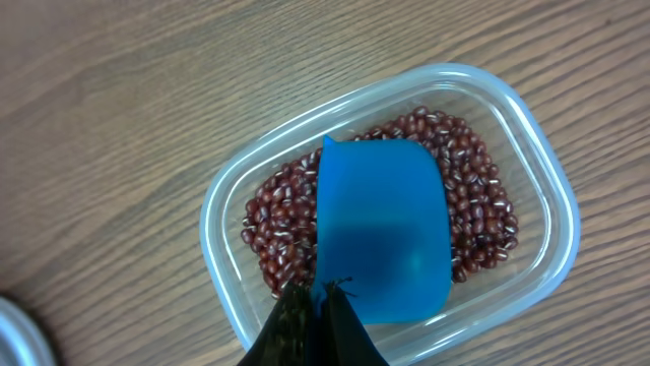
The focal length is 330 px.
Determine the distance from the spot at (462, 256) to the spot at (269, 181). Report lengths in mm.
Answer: 105
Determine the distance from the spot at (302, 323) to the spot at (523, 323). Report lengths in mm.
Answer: 196
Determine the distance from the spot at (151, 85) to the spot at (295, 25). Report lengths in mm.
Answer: 109
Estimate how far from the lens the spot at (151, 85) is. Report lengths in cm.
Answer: 23.1
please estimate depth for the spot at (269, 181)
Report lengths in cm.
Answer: 16.2
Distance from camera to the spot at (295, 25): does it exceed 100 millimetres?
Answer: Yes.
